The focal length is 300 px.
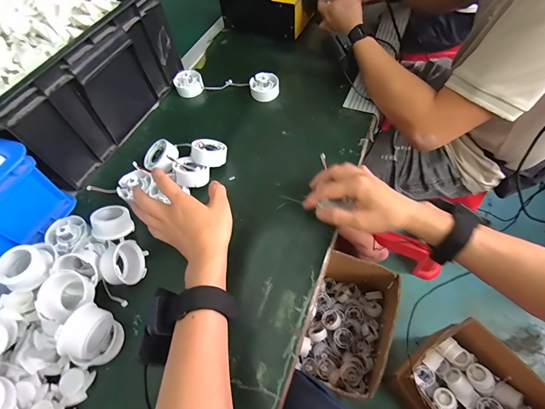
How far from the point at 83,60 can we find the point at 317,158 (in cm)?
37.0

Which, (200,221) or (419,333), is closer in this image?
(200,221)

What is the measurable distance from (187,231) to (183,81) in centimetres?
38.6

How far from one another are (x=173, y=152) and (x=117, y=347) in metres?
0.280

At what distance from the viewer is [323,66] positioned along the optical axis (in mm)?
602

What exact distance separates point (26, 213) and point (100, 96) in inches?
7.95

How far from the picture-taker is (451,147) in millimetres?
652

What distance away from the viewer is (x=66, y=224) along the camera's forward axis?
42.6 centimetres

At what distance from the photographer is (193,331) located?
9.87 inches

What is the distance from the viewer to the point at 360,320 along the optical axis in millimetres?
917

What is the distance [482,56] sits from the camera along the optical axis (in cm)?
39.5

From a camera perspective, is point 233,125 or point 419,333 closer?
point 233,125

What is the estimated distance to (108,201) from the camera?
1.552ft

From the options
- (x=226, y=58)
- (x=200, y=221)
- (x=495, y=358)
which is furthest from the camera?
(x=495, y=358)

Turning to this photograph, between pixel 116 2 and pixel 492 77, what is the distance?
0.591 metres

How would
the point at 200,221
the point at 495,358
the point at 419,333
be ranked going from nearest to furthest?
the point at 200,221 < the point at 495,358 < the point at 419,333

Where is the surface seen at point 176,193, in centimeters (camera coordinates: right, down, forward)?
(-11.2, -1.3, 34.9)

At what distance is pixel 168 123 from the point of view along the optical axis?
0.560 m

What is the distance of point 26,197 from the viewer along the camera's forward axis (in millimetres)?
402

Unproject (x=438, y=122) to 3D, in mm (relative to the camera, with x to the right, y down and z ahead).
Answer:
(253, -125, 454)

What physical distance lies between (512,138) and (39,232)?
80.9cm

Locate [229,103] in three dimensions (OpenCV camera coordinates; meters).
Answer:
(-0.083, -0.195, 0.577)

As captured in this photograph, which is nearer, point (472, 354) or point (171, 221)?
point (171, 221)
